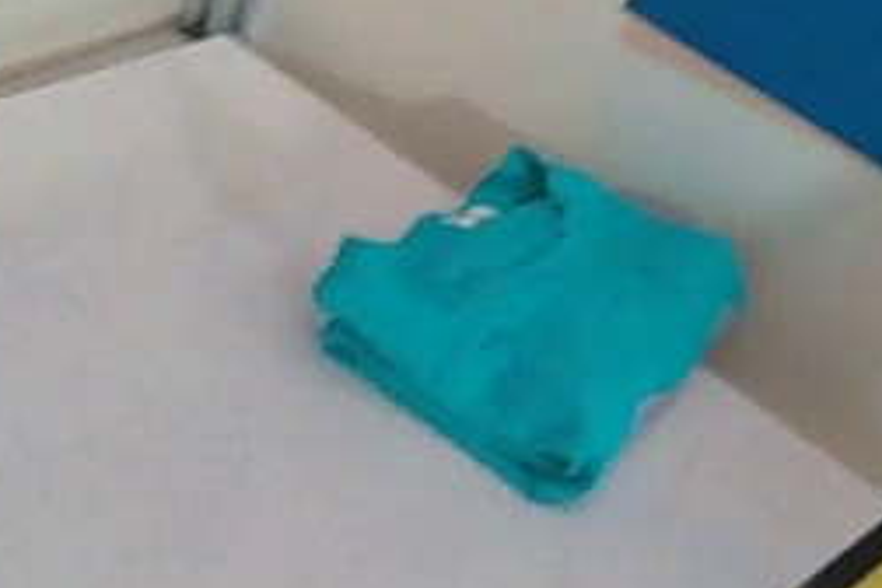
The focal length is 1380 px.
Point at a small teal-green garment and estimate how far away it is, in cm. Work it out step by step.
Position in the image: (526, 316)
Edge pixels: (419, 222), (662, 393)
Apparent size = √((662 − 419)² + (393 − 222)²) = 297 px
Physical size ≈ 14.2 cm
Distance from the camera = focal length × physical size ÷ apparent size = 1380 × 14.2 ÷ 297 = 66.0 cm
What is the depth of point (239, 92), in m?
0.784
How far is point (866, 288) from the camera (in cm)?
73.5
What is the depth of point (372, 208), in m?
0.744
